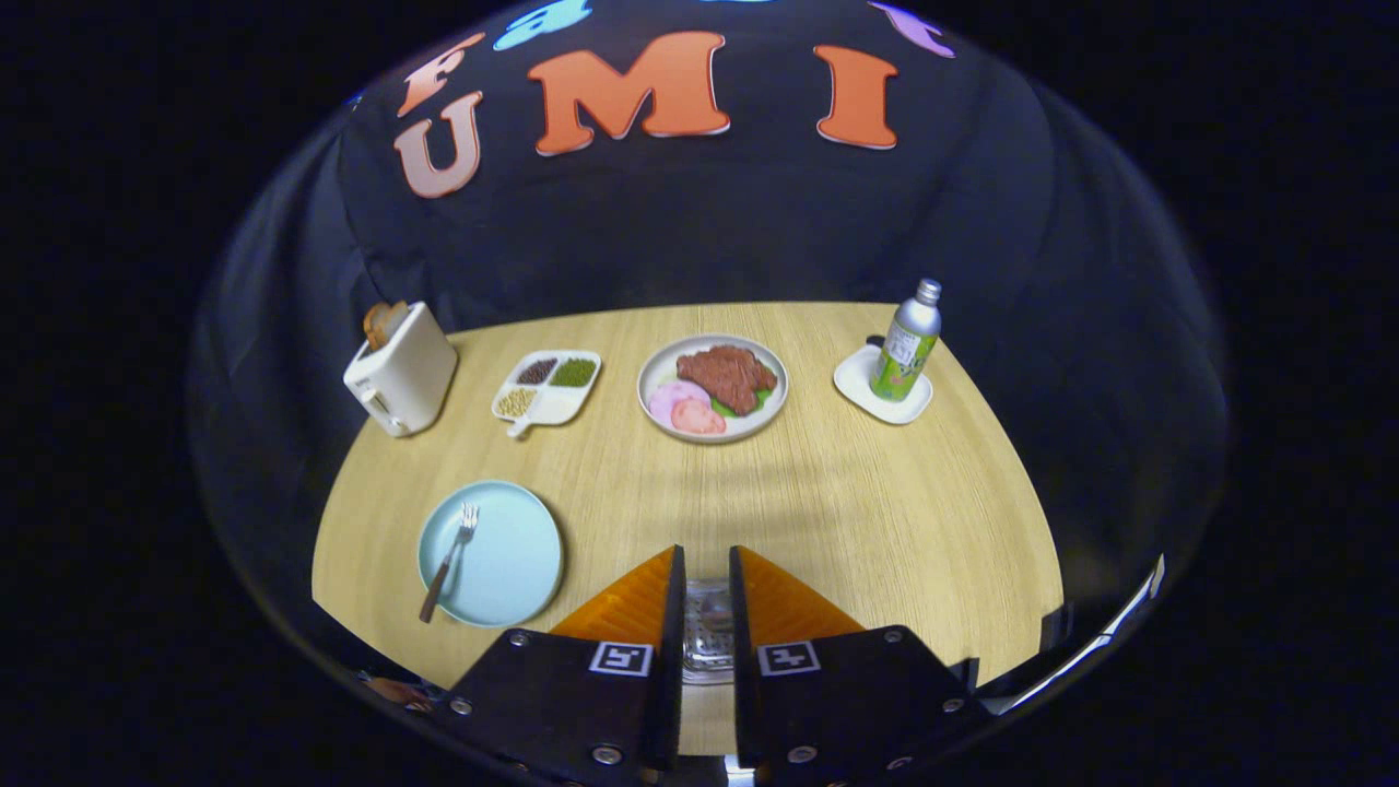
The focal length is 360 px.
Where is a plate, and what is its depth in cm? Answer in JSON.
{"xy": [658, 373], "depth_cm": 52.4}
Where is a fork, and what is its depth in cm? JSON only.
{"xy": [468, 509], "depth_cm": 35.8}
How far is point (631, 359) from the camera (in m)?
0.582
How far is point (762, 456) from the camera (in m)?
0.418
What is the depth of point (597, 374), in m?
0.556
